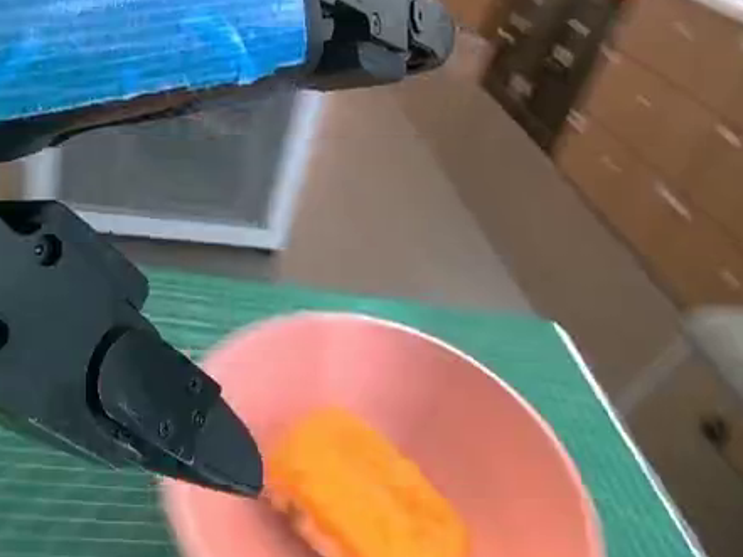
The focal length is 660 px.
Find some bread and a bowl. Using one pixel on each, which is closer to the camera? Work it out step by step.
Bread: at (366, 522), depth: about 30.2 cm
Bowl: at (514, 443), depth: about 35.7 cm
Compare the depths: 30.2 < 35.7
Closer: bread
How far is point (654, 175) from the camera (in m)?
2.349
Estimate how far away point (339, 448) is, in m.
0.332
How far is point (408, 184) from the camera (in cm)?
243.0
